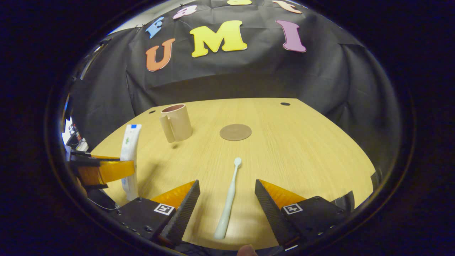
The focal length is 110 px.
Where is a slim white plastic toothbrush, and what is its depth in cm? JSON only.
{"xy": [226, 211], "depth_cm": 11.7}
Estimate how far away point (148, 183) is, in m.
0.166
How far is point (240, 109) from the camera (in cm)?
49.4
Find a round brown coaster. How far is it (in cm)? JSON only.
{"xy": [236, 132], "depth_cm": 31.7}
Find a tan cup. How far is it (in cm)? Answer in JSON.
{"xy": [174, 119], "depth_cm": 27.4}
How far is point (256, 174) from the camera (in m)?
0.179
